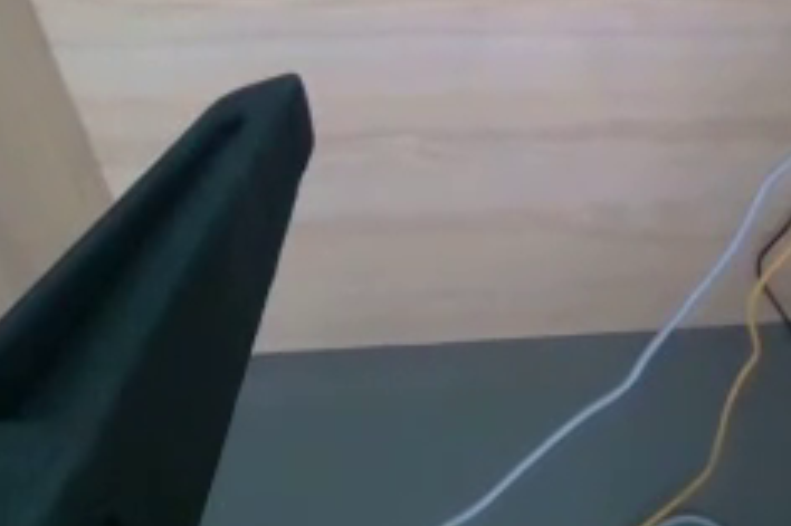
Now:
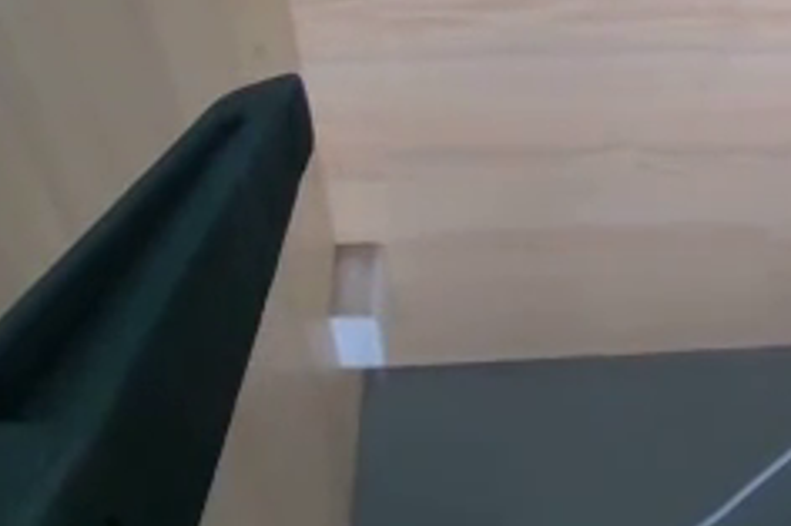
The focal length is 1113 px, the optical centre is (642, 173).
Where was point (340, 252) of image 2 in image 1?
hidden
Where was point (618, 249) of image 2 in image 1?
[415, 231]
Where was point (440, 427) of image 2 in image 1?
[252, 406]
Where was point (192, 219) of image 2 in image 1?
on the gripper
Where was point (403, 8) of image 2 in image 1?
out of view
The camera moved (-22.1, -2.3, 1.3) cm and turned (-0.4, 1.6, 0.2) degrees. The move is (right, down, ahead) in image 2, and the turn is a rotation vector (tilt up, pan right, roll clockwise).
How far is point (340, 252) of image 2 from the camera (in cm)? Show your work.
Same point in image 1: hidden, so can't triangulate
Depth by eye ≈ 96.9 cm
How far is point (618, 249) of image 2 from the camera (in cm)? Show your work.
Same point in image 1: (415, 231)
Lens distortion: small
With the camera's turn undone = (415, 231) rotated by (0.4, -1.6, -0.2) degrees = (383, 224)
Parallax in x = 383 - 618 = -235 px
Pixels from centre = 383 - 642 = -259 px
Depth = (focal length * move right - pixels from centre * move ahead) / parallax = (1113 * (-22.1) - (-259) * 1.3) / (-235) = (-24597.3 - (-336.7)) / (-235) = -24260.6 / (-235) = 103.2 cm
